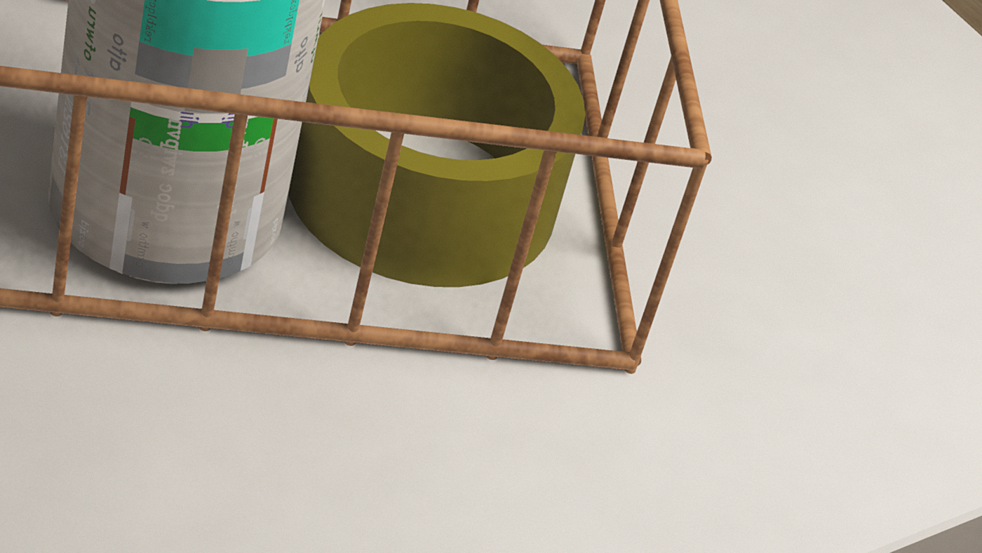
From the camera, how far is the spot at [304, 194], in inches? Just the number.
31

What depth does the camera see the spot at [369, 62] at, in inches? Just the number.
32

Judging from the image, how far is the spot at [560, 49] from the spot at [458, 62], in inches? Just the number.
3

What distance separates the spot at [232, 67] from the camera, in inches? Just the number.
28

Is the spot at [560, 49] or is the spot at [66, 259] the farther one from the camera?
spot at [560, 49]

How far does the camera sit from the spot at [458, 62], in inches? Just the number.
33

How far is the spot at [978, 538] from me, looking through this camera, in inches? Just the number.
31

